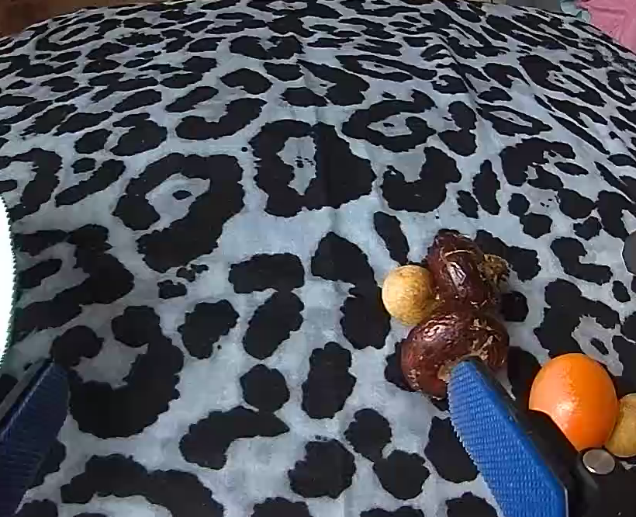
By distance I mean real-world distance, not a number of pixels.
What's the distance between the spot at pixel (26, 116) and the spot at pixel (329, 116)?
8.4 in
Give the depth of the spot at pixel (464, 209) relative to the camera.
9.8 in
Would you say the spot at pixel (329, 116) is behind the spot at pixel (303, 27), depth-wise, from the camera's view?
No
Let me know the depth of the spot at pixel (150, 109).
11.2 in
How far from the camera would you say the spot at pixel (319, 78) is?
12.8 in
